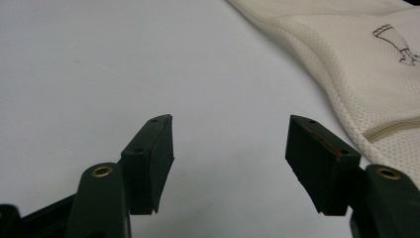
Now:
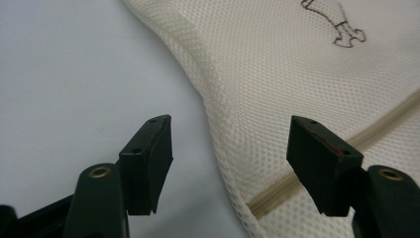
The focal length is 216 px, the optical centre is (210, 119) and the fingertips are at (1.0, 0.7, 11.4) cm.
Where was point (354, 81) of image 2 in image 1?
[417, 85]
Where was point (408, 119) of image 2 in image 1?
out of view
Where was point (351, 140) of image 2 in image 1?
[413, 120]
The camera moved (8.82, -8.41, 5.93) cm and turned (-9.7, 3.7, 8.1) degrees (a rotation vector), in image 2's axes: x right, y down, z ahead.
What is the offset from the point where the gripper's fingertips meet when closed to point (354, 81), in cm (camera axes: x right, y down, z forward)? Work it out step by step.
Match in image 1: (417, 85)
Lens distortion: small
With the camera's turn undone = (417, 85) rotated by (9.7, -3.7, -8.1) degrees = (392, 21)
Shift in y = 21 - 81 = -60 px
Pixels from centre = 21 - 119 = -98 px
Depth = (focal length * move down - pixels from centre * move ahead) / shift = (216 * (-8.41) - (-98) * 5.93) / (-60) = (-1816.56 - (-581.14)) / (-60) = -1235.42 / (-60) = 20.6 cm
Right of the camera ≈ 13.9 cm
Down from the camera ≈ -3.6 cm
From the fingertips = (right, down, depth) - fingertips = (13.9, -3.6, 20.6) - (1.0, 0.7, 11.4) = (12.9, -4.3, 9.2) cm
Is that point where the fingertips would close? no
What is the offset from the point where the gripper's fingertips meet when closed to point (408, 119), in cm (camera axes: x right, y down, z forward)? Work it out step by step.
Match in image 1: out of view, so can't triangulate
Depth ≈ 18.7 cm
Right of the camera ≈ 17.4 cm
Down from the camera ≈ 0.0 cm
From the fingertips = (right, down, depth) - fingertips = (17.4, 0.0, 18.7) - (1.0, 0.7, 11.4) = (16.4, -0.7, 7.3) cm
Is that point where the fingertips would close? no
